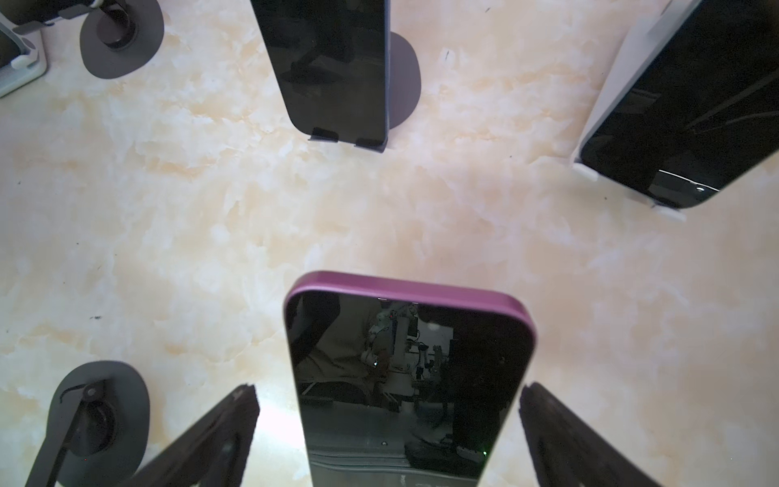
Question: Quick one: in the hand's frame, is the purple-edged phone up or down from the tool line, and how far?
Answer: Estimate: 1.5 cm up.

Question: What side-to-side motion aligns the claw with the purple-edged phone?
Answer: For the purple-edged phone: 0.8 cm to the right.

Question: If I'm looking through this camera, how far away is the purple-edged phone?
Answer: It's roughly 8.3 cm from the lens.

